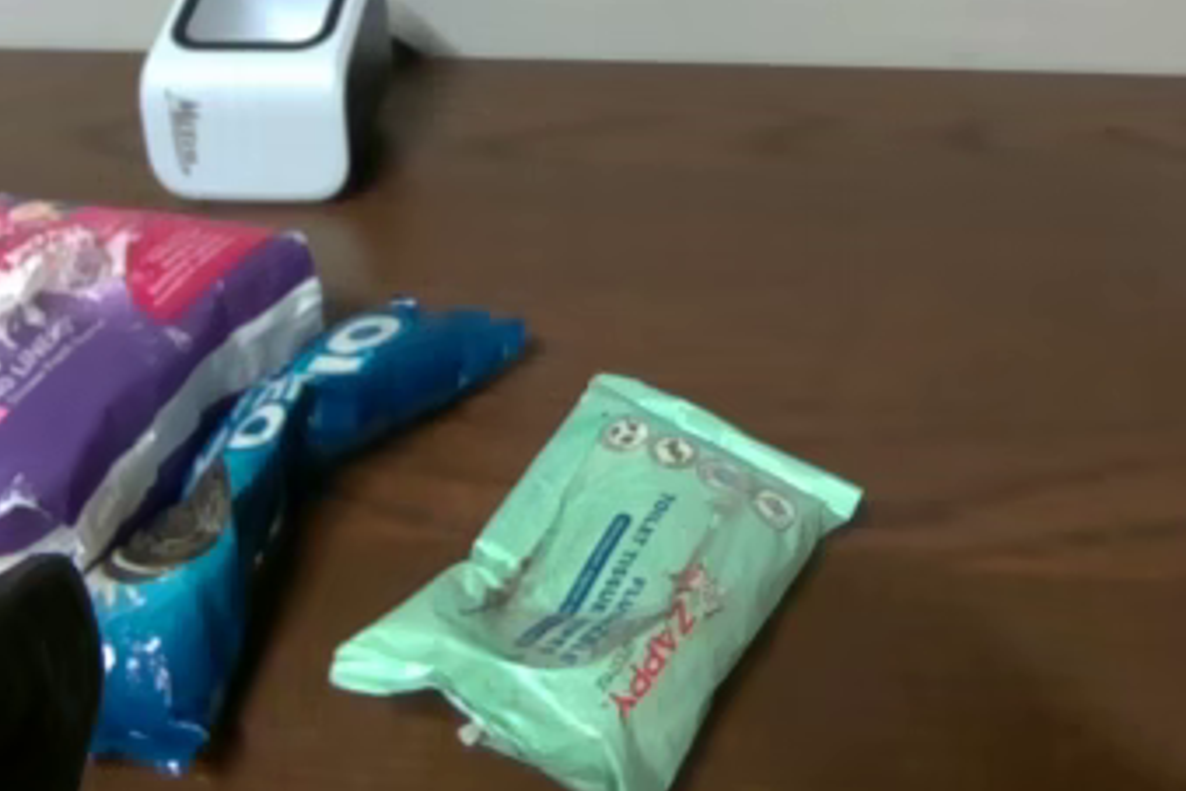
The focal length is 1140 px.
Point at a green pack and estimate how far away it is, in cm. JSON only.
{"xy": [575, 635], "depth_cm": 25.7}
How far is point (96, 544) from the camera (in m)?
0.280
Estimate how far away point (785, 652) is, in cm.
29.0
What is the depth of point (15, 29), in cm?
64.8
